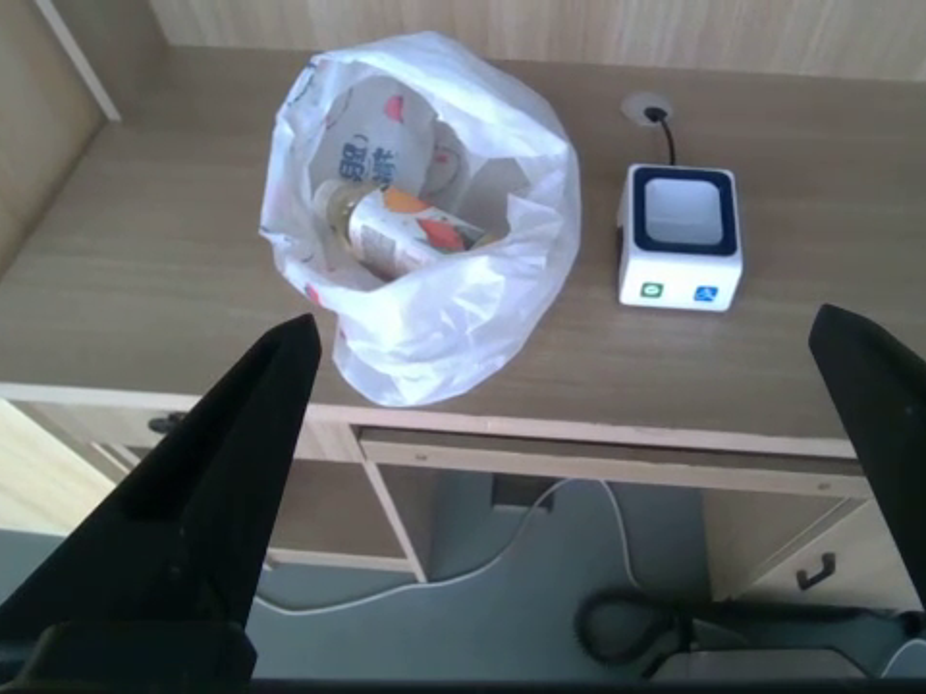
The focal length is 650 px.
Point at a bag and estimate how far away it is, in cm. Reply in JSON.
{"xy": [402, 114], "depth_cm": 60.5}
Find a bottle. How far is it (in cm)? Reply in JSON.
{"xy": [398, 232], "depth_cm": 52.1}
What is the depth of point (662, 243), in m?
0.52
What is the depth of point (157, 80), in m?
0.73
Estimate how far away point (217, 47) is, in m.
0.77
